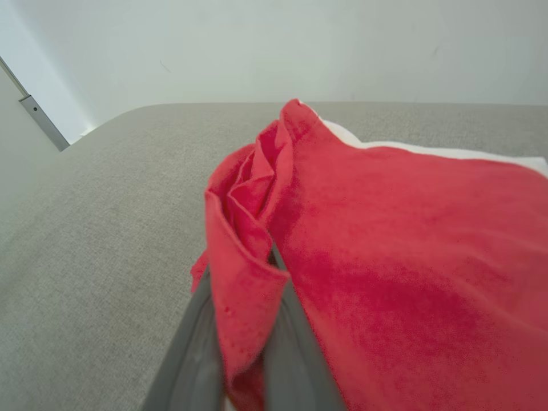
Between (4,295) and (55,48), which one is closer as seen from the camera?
(4,295)

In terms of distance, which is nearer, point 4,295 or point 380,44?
point 4,295

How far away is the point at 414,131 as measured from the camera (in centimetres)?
25.9

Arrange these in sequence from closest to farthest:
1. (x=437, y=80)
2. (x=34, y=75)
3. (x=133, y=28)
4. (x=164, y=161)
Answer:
(x=164, y=161) < (x=437, y=80) < (x=133, y=28) < (x=34, y=75)

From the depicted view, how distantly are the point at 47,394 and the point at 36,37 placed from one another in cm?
110.8

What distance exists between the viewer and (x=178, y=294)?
18.5 centimetres

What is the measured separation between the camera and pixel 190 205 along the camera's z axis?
0.26m

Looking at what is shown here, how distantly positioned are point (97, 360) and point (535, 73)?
0.58 meters

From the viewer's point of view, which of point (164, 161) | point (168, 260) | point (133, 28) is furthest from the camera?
point (133, 28)

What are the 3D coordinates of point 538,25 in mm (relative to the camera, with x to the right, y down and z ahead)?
(324, -222, 359)

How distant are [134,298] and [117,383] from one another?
0.06m

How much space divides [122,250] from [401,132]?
271 mm

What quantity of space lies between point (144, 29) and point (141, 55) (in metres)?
0.07

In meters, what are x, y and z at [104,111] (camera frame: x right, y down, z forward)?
(-0.569, -0.317, 0.915)

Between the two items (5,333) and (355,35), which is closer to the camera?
(5,333)

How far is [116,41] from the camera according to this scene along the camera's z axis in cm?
70.4

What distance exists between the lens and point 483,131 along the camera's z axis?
238mm

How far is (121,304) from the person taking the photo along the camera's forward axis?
19.4 centimetres

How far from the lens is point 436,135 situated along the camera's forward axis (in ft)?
0.81

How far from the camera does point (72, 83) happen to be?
0.89 meters

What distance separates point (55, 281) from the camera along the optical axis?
24.0 cm

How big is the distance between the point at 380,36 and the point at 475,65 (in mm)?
140

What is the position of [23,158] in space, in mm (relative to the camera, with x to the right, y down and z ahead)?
(-764, -146, 795)
